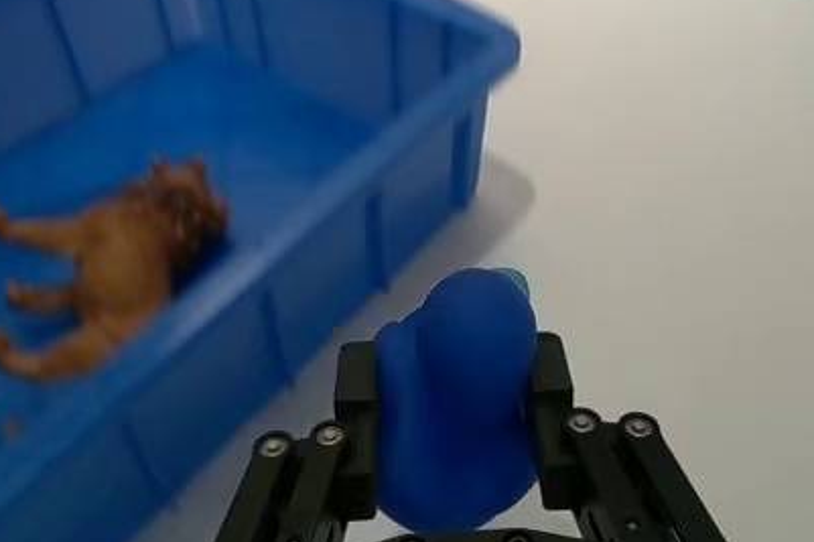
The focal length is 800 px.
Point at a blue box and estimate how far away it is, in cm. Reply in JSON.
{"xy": [183, 27], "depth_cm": 36.8}
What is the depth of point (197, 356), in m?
0.20
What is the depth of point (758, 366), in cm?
26.4
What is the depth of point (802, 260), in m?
0.30
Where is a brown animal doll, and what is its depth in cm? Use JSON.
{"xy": [139, 236], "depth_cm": 25.6}
